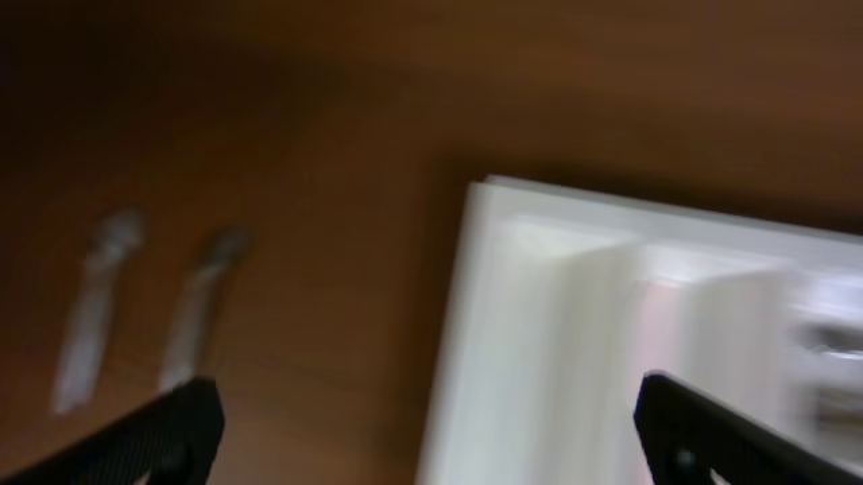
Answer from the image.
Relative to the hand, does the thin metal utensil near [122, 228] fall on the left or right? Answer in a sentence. Horizontally, the thin metal utensil near [122, 228] is offset from the gripper to the left.
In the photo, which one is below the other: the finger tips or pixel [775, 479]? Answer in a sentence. Pixel [775, 479] appears below the finger tips in the photo.
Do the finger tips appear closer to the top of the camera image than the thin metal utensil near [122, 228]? No.
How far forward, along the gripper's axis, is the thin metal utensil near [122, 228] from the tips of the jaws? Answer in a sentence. Looking down the gripper's axis, the fingertips are behind the thin metal utensil near [122, 228] by 222 mm.
